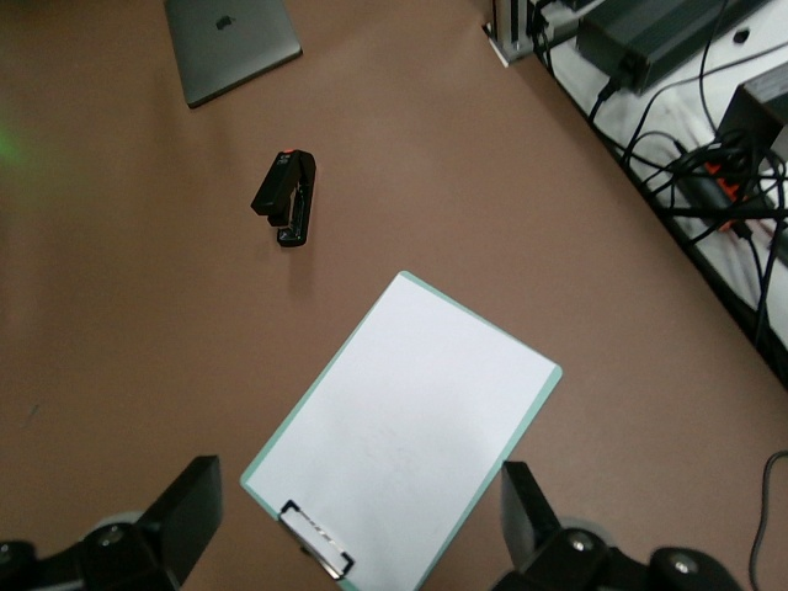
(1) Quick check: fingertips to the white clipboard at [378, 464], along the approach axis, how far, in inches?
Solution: 12.8
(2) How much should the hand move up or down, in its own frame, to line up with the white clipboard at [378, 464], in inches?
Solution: 6.1 down
